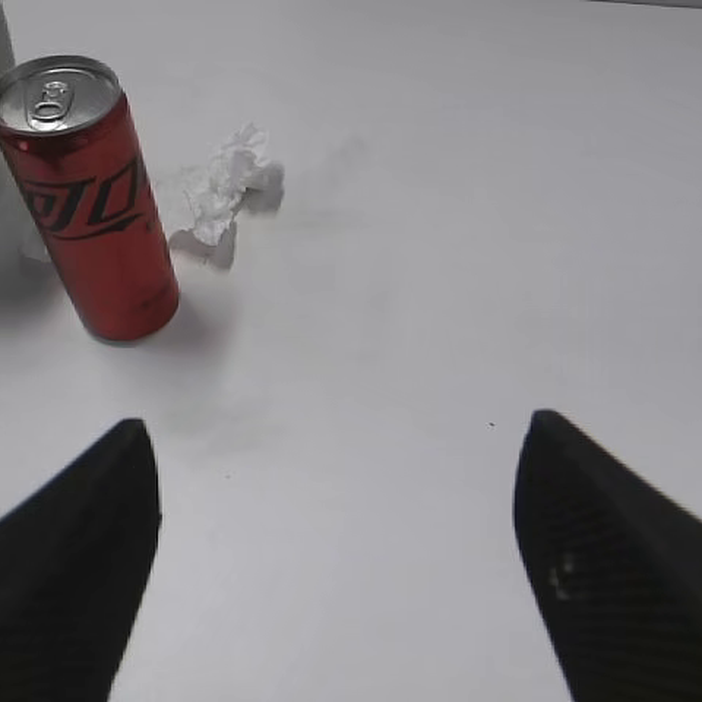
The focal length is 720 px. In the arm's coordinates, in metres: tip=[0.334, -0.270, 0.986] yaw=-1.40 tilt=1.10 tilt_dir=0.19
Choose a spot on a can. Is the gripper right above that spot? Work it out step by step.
Can: at (100, 208)
Going straight down, the gripper lands: below the image
Gap right in the image ≈ -0.104 m
Gap up in the image ≈ 0.179 m
Image right, in the arm's axes = (cos(yaw), sin(yaw)) = (cos(-1.40), sin(-1.40)) = (0.170, -0.985)
Image up, in the arm's axes = (-sin(yaw), cos(yaw)) = (0.985, 0.170)
Move = gap right * image right + gap up * image up = -0.104 * (0.170, -0.985) + 0.179 * (0.985, 0.170) = (0.159, 0.133) m
Goal = tip + move = (0.334, -0.270) + (0.159, 0.133) = (0.493, -0.137) m
Length of the move = sqrt(0.159^2 + 0.133^2) = 0.207 m
Lined up (within 0.02 m)? 0.207 >= 0.02, so no
